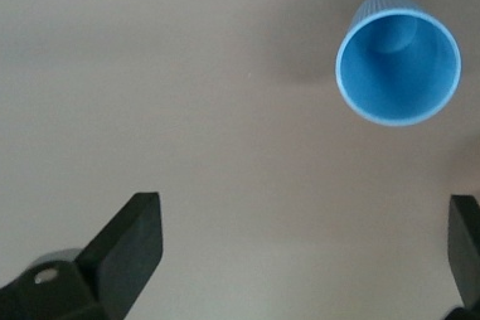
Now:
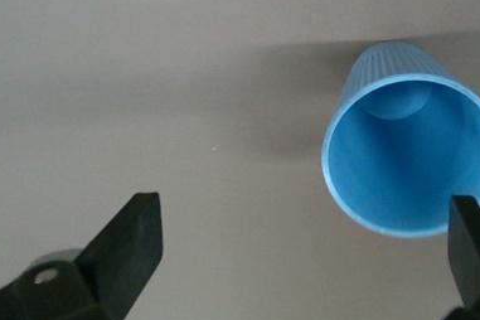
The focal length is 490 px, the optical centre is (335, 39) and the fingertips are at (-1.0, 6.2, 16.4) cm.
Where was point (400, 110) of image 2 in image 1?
[392, 45]
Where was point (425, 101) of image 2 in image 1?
[412, 37]
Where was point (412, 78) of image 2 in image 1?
[400, 12]
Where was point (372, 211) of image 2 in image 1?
[370, 108]
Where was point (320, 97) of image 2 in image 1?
[329, 36]
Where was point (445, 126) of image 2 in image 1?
[424, 54]
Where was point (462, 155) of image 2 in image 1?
[434, 73]
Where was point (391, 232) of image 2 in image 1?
[382, 121]
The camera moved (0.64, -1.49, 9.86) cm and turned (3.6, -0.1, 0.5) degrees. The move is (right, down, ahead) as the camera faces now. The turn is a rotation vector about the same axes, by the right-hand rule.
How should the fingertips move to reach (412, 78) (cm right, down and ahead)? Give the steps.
Match in image 1: (400, 12)
Lens distortion: small
Without the rotation = (400, 12) rotated by (-3.6, 0.1, -0.5) degrees = (401, 42)
Disparity in y = 42 - 78 = -36 px
Pixels from centre = 42 - 39 = 3 px
Depth = (focal length * move down - pixels from centre * move ahead) / disparity = (490 * (-1.49) - 3 * 9.86) / (-36) = (-730.1 - 29.58) / (-36) = -759.68 / (-36) = 21.1 cm
Right of the camera = (x - centre x) * depth / focal length = (412 - 335) * 21.1 / 490 = 3.3 cm
Down from the camera = (y - centre y) * depth / focal length = (78 - 39) * 21.1 / 490 = 1.7 cm
Offset = (right, down, depth) - fingertips = (3.3, 1.7, 21.1) - (-1.0, 6.2, 16.4) = (4.3, -4.5, 4.7) cm
Is that point where the fingertips would close? no
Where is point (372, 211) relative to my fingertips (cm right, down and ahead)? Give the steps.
Match in image 1: (370, 108)
Lens distortion: small
Without the rotation = (370, 108) rotated by (-3.6, 0.1, -0.5) degrees = (372, 139)
Disparity in y = 139 - 211 = -72 px
Pixels from centre = 139 - 39 = 100 px
Depth = (focal length * move down - pixels from centre * move ahead) / disparity = (490 * (-1.49) - 100 * 9.86) / (-72) = (-730.1 - 986) / (-72) = -1716.1 / (-72) = 23.8 cm
Right of the camera = (x - centre x) * depth / focal length = (372 - 335) * 23.8 / 490 = 1.8 cm
Down from the camera = (y - centre y) * depth / focal length = (211 - 39) * 23.8 / 490 = 8.4 cm
Offset = (right, down, depth) - fingertips = (1.8, 8.4, 23.8) - (-1.0, 6.2, 16.4) = (2.8, 2.2, 7.4) cm
Is that point where the fingertips would close? no
